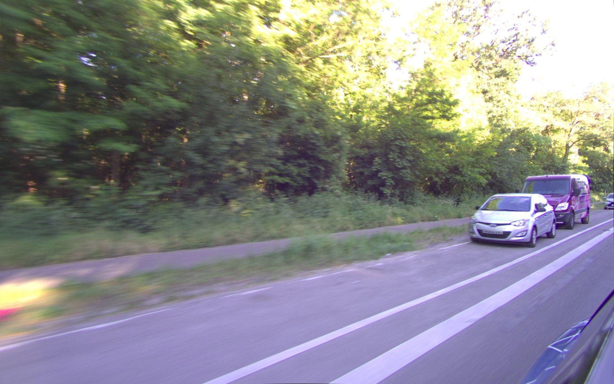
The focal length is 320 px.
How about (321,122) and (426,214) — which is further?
(426,214)

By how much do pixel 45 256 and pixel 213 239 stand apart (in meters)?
3.58

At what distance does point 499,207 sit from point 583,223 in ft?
28.2

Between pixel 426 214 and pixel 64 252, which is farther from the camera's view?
pixel 426 214

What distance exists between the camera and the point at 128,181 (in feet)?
31.3

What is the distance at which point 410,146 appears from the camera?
1627 cm

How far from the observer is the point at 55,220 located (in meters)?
7.78

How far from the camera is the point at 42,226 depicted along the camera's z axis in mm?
7296

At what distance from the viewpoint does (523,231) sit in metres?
8.78

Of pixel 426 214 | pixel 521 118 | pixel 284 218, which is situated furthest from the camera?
pixel 521 118

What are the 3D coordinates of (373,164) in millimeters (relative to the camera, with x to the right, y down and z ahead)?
(3802, -1247, 16959)

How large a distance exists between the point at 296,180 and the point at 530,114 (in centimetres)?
3172

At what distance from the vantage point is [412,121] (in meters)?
15.0

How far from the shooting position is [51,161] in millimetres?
7940

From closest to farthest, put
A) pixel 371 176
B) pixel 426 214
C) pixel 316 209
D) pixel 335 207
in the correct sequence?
pixel 316 209 → pixel 335 207 → pixel 426 214 → pixel 371 176

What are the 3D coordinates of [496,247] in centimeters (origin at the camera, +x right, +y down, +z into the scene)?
(530, 156, 870)

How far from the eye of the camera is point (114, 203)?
902cm

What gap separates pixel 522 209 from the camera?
30.3ft

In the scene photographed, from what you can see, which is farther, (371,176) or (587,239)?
(371,176)

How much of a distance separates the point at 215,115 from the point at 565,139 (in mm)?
52525

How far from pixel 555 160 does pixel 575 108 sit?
718 cm

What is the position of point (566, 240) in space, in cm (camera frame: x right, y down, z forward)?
(802, 153, 967)

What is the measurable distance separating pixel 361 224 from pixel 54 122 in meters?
9.99
